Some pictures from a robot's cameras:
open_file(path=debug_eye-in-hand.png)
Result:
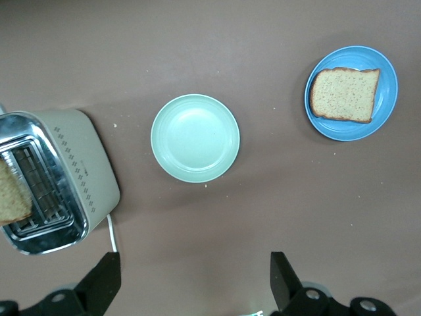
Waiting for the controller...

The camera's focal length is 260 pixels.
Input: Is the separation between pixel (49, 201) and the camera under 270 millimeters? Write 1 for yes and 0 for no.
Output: 0
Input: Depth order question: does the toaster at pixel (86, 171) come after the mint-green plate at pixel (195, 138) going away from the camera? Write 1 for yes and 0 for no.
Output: 0
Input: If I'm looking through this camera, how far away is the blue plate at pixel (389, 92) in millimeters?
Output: Roughly 541 millimeters
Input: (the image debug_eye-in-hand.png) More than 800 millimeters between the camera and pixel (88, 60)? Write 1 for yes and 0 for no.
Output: 0
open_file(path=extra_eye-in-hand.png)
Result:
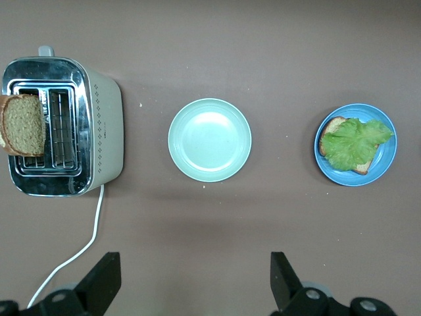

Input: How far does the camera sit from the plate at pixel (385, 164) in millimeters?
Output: Roughly 609 millimeters
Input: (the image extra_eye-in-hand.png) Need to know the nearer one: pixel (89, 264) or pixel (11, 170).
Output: Pixel (11, 170)
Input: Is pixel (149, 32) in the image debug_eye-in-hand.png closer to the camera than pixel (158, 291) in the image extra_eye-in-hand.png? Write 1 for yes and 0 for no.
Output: 1
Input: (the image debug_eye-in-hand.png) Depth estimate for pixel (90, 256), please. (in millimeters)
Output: Roughly 663 millimeters
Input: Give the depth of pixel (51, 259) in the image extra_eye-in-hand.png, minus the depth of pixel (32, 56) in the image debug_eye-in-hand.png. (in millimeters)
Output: 115 millimeters
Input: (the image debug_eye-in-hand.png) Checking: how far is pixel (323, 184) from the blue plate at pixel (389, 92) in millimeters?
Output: Roughly 242 millimeters
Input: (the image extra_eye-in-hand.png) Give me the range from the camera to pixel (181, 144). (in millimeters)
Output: Roughly 622 millimeters
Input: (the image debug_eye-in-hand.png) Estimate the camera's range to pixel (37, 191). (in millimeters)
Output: Roughly 442 millimeters
